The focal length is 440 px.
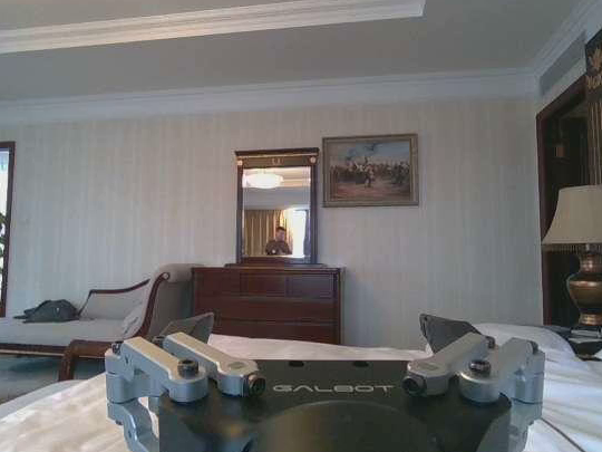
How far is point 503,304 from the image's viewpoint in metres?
3.34

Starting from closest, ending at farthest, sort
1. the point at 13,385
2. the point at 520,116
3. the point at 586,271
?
1. the point at 586,271
2. the point at 13,385
3. the point at 520,116

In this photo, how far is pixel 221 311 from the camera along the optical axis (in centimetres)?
320.6

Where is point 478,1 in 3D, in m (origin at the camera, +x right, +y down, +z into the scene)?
(1.034, -1.305, 2.528)

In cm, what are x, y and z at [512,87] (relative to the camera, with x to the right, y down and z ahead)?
(166.2, -108.9, 343.4)

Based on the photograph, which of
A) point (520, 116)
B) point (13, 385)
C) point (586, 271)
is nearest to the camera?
point (586, 271)

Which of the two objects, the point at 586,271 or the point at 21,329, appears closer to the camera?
the point at 586,271

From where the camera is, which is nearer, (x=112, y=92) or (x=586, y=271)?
(x=586, y=271)

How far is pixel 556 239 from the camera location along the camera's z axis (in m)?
2.15

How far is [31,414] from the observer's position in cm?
92.1

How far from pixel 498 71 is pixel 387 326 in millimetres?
2191

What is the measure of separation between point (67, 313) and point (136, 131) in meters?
1.67

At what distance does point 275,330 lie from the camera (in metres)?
3.13

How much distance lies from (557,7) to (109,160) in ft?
11.77

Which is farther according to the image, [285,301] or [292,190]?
[292,190]

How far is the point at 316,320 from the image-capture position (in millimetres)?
3097

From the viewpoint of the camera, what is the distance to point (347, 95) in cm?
363.4

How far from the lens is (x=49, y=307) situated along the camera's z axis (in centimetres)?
361.5

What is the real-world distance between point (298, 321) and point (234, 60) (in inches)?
77.88

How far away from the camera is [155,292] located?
9.996ft

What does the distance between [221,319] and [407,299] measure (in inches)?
56.86

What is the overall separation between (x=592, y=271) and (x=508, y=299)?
50.47 inches

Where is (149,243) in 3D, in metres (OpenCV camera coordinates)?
(-1.317, 0.155, 3.809)
